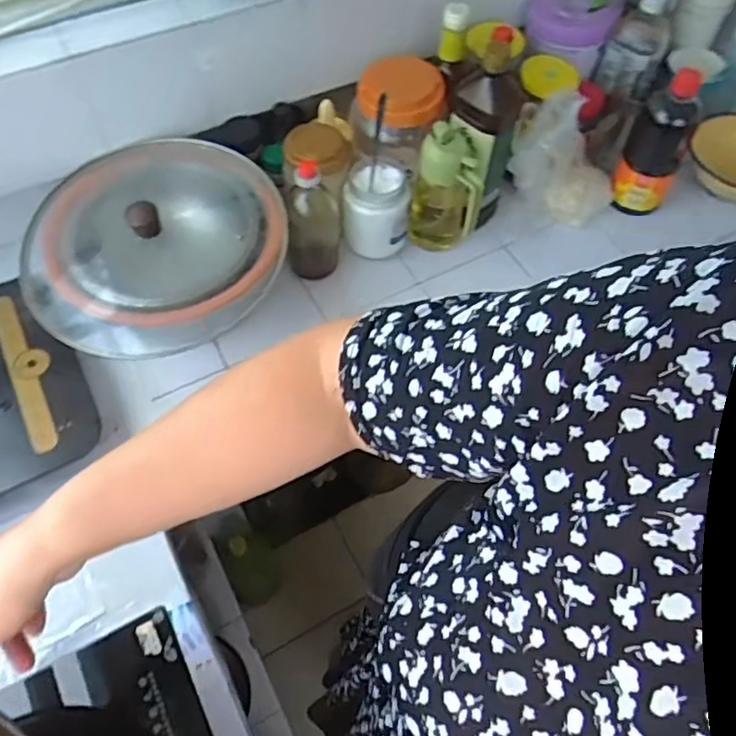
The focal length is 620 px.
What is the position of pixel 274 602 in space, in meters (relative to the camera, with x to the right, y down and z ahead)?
(-0.196, 0.494, 1.315)

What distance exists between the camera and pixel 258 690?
3.074 ft

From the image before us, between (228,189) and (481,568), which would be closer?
(481,568)

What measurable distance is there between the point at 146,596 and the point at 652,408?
616mm

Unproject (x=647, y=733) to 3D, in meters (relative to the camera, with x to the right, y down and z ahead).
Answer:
(0.099, 0.130, 0.222)

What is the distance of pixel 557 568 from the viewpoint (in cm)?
25.9

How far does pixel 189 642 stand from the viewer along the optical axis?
2.143 ft

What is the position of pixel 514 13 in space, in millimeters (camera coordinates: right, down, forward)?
(232, -559, 987)

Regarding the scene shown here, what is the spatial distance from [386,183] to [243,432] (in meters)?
0.558

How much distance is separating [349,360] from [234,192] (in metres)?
0.540

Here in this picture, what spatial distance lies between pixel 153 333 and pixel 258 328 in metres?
0.171

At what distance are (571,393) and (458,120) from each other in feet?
2.146

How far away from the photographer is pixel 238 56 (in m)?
0.862

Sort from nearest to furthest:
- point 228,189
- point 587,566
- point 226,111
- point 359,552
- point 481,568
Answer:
1. point 587,566
2. point 481,568
3. point 228,189
4. point 226,111
5. point 359,552

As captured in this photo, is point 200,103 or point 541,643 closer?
point 541,643

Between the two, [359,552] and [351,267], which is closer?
[351,267]

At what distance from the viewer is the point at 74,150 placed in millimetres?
843

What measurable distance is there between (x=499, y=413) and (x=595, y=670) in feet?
0.371

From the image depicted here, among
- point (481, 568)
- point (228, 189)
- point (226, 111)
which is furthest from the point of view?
point (226, 111)

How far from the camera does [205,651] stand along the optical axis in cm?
64.9

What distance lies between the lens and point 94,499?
36.6 centimetres

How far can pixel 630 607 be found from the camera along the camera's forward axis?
0.235m

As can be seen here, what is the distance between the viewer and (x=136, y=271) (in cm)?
77.0
